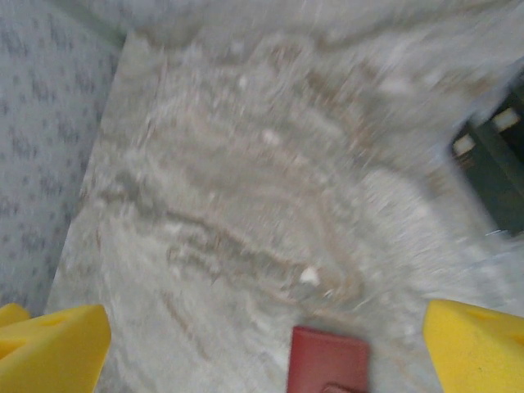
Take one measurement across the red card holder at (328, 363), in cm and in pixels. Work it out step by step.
Physical size: about 7.4 cm
Edges: (289, 359), (367, 362)
Size in pixels = sqrt((367 - 289)^2 + (362 - 359)^2) = 78 px
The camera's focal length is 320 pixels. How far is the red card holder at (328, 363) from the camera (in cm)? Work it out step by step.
Distance from the camera = focal length * physical size / size in pixels = 320 * 7.4 / 78 = 30.4 cm
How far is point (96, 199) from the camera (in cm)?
59.9
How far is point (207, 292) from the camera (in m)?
0.41
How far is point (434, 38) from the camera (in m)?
0.33
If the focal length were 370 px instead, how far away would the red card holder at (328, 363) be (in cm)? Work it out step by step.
Distance from the camera = focal length * physical size / size in pixels = 370 * 7.4 / 78 = 35.1 cm
